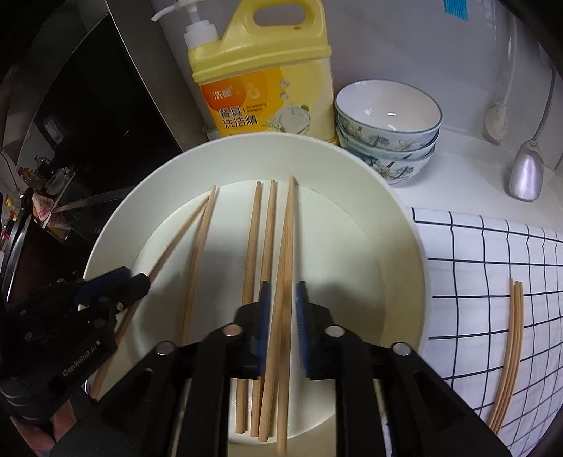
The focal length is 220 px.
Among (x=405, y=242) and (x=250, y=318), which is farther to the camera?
(x=405, y=242)

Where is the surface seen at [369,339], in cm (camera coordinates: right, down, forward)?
(6.3, 7.2, 13.7)

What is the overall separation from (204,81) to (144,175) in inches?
8.62

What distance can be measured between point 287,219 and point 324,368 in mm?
148

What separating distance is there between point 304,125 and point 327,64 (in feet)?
0.236

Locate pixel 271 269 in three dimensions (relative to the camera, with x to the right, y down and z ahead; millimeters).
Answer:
(-10, 25, 179)

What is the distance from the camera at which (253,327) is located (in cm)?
8.1

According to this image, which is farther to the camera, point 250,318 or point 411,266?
point 411,266

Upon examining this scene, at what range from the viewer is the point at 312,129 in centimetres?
20.8

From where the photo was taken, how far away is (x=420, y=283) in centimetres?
10.1

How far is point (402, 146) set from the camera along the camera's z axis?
0.162 m

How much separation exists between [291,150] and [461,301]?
22.1 cm

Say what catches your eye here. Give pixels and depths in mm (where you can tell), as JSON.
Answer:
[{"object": "large white plate", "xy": [405, 253], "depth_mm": 122}, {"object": "metal spoon", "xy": [526, 176]}, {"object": "checked cloth", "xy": [475, 264]}, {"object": "yellow detergent bottle", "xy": [264, 77], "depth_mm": 157}]

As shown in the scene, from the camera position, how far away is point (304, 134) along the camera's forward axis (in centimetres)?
21.4

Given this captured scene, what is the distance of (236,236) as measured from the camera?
0.667 ft

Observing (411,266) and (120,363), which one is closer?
(411,266)

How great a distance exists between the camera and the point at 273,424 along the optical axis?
115mm

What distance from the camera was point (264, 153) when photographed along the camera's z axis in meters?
0.206
